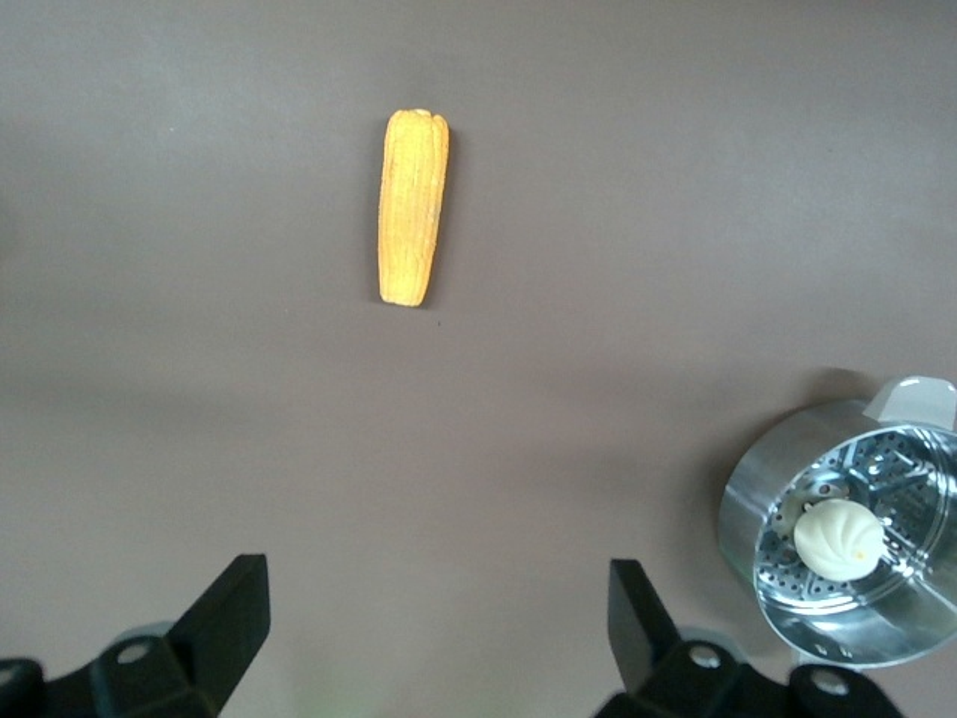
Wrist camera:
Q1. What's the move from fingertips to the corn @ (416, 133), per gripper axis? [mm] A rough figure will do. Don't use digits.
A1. left by thirty-seven millimetres, up by two hundred one millimetres, forward by three hundred six millimetres

